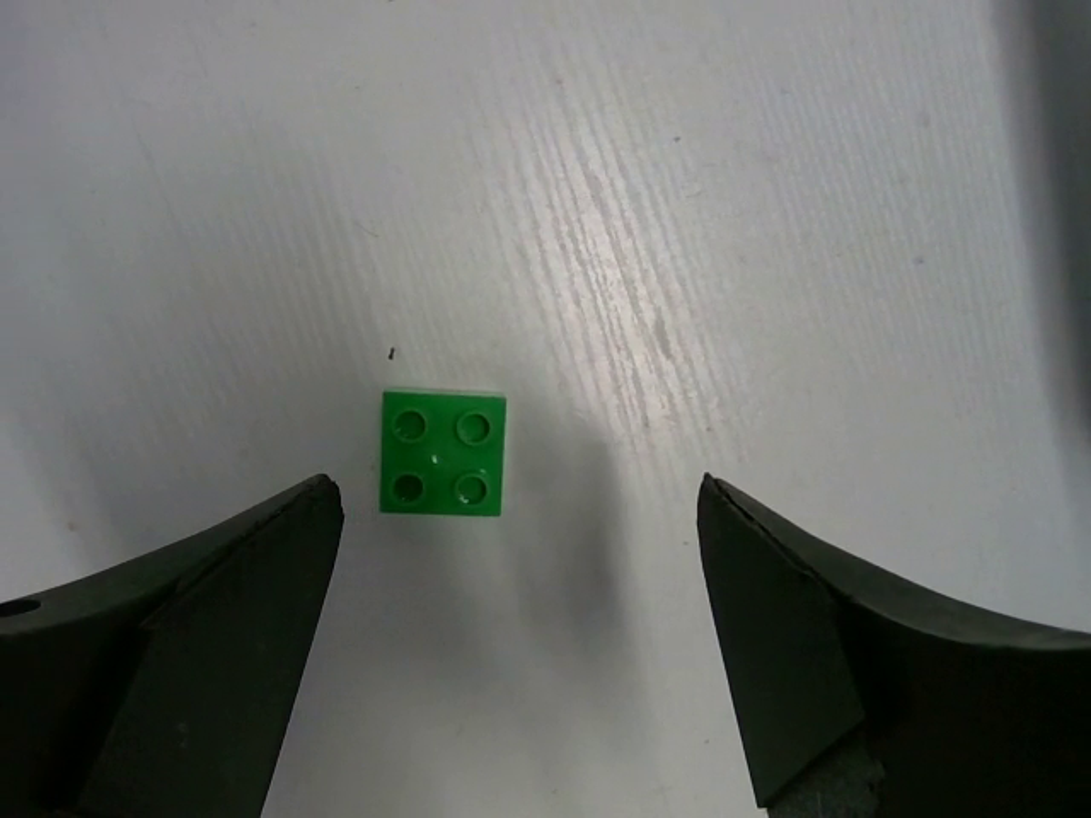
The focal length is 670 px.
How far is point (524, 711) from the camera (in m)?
0.20
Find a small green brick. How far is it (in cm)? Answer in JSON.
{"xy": [440, 435], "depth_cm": 17.9}
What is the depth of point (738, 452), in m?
0.20
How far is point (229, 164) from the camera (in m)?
0.18
